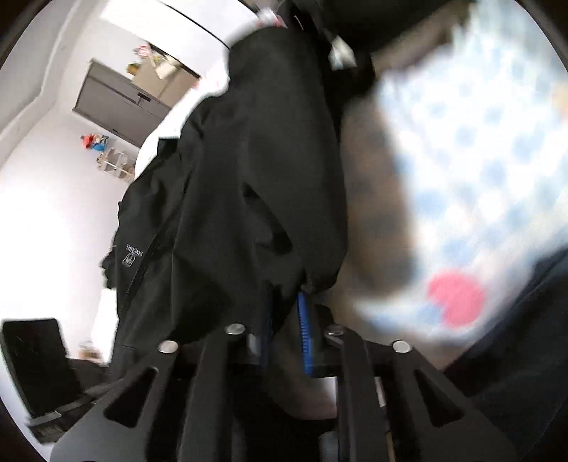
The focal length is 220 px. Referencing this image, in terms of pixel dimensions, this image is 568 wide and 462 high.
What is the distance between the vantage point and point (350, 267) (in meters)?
0.135

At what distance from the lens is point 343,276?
5.36 inches

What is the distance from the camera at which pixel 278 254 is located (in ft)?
0.425

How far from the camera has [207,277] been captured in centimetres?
14.0

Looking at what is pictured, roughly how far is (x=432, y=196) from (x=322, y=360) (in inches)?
4.40

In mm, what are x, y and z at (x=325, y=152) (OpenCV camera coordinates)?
(21, -40, 102)

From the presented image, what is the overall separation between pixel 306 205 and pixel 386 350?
0.073m

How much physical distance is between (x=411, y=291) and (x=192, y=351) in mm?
113

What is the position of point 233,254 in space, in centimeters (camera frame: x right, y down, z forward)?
(-3.3, 1.4, 14.3)

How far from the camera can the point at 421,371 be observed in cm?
4.9

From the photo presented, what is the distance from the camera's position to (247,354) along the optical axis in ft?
0.224

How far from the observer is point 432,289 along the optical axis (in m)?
0.097

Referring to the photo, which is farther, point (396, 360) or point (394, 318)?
point (394, 318)

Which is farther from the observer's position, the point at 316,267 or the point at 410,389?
the point at 316,267

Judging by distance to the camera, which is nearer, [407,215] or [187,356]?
[187,356]

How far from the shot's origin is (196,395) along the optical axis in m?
0.043
